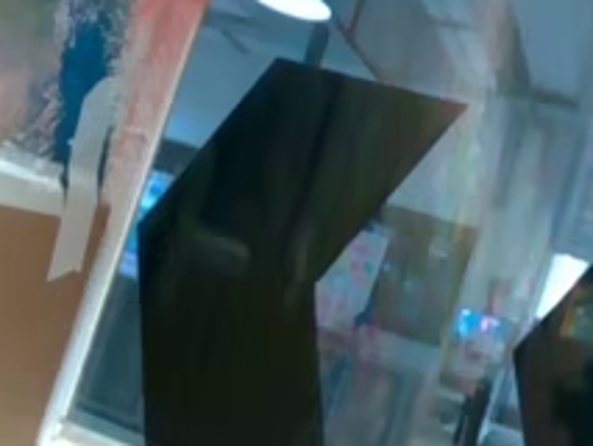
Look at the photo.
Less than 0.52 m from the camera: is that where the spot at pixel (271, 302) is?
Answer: Nope.
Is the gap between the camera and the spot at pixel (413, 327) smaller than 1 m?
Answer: Yep.
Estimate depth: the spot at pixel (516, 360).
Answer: That's 0.827 m.
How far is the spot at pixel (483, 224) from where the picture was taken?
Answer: Somewhere near 0.854 m.
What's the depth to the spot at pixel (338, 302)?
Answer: About 0.887 m.
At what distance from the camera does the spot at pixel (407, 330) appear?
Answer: The spot at pixel (407, 330) sits about 0.862 m away.
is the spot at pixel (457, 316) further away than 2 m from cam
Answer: Nope.
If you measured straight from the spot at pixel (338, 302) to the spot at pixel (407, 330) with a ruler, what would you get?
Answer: They're about 0.074 m apart.
